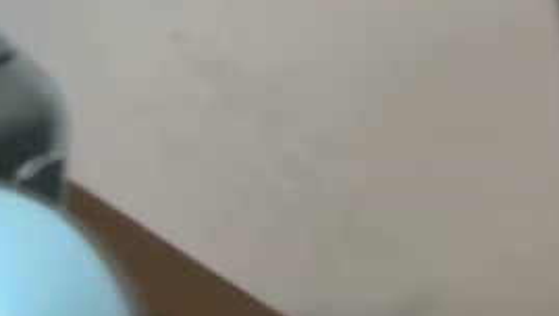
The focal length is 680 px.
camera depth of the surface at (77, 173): 48.6 cm
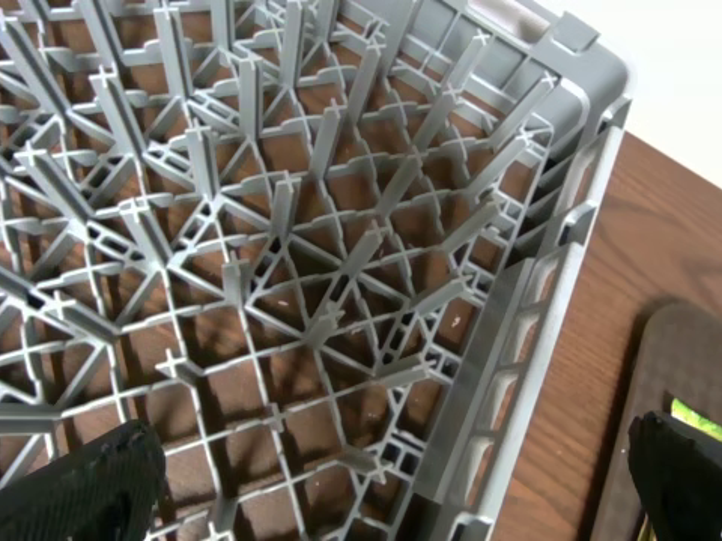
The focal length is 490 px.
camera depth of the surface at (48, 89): 29.4 cm
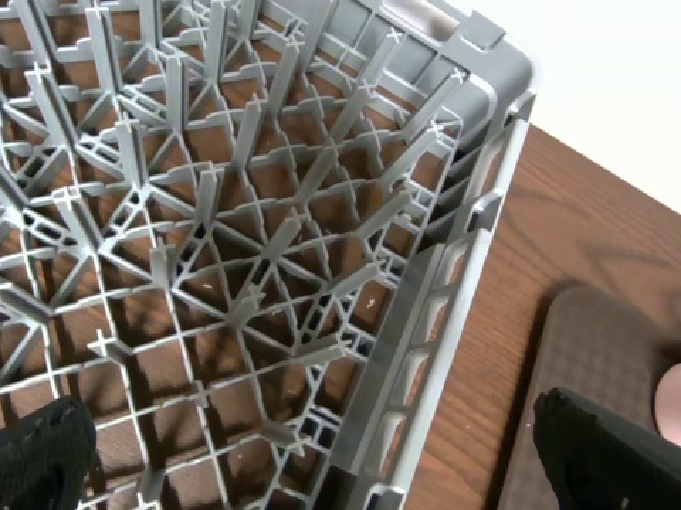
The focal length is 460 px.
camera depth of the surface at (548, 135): 47.6 cm
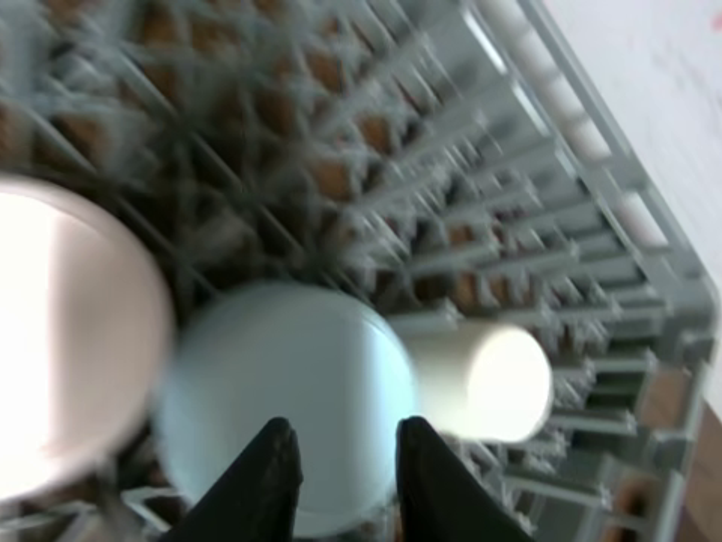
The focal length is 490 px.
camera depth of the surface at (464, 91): 39.5 cm
